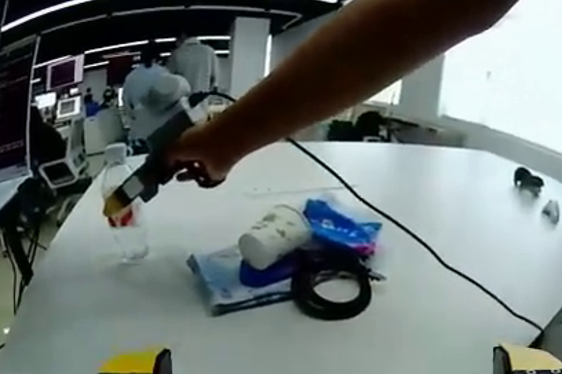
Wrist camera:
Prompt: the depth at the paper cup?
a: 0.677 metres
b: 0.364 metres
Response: b

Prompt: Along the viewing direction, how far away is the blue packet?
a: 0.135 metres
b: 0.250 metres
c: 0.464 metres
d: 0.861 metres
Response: c

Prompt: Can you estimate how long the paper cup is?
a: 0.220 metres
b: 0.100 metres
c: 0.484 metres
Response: b

